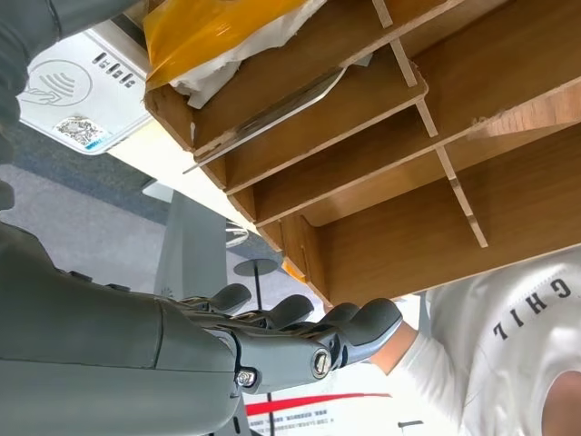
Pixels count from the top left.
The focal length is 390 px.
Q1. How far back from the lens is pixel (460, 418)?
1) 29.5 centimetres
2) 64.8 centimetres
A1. 2

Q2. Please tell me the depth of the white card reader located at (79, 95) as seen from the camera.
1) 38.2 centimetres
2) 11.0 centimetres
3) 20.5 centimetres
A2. 3

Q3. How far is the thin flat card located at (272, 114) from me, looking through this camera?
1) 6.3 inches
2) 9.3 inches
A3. 1

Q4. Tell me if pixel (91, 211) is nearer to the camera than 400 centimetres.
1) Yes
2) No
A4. 1

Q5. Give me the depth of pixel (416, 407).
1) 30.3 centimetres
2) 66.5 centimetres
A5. 2

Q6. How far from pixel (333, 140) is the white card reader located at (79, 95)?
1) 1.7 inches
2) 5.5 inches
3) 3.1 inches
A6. 2

